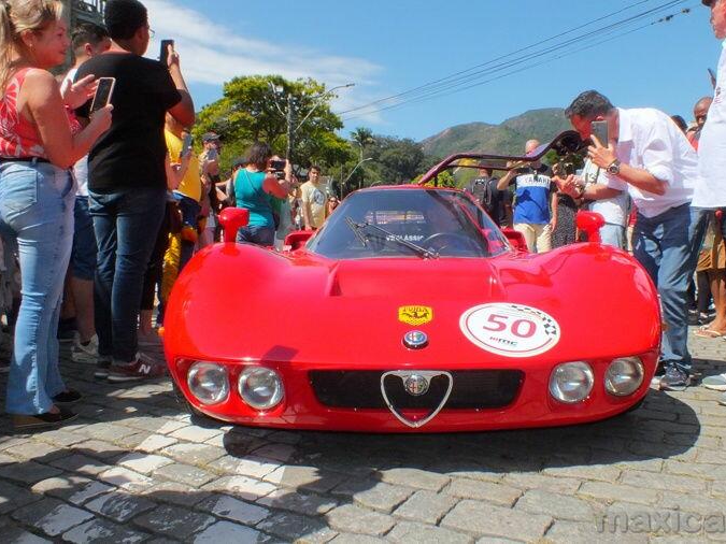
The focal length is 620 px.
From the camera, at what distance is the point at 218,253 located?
2893 millimetres

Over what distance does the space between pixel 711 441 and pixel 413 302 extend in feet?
4.50

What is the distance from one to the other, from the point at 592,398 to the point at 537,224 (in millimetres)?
6144

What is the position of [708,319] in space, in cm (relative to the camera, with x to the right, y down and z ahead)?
(338, 47, 583)

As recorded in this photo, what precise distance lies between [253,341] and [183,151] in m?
2.54

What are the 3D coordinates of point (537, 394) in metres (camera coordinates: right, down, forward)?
(0.59, 0.41, 2.06)

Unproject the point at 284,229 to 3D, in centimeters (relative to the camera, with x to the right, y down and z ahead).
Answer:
(-88, -48, 711)

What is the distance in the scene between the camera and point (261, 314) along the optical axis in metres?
2.33

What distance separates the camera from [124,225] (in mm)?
3398

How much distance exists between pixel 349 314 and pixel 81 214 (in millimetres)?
2611

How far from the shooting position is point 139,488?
2.09 metres

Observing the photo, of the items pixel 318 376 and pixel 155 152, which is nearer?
pixel 318 376

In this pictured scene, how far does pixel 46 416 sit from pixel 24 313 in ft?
1.47

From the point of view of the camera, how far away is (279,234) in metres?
7.32

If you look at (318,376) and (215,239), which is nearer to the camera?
(318,376)

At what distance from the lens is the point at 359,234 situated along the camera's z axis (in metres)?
3.36

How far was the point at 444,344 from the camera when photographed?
2106mm

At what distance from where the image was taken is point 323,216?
35.7 ft

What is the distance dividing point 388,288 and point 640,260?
1.98 m

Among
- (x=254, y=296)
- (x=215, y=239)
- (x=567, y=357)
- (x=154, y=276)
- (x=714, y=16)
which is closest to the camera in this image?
(x=567, y=357)

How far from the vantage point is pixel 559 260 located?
279 cm

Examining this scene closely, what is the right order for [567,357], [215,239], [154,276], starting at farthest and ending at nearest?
1. [215,239]
2. [154,276]
3. [567,357]
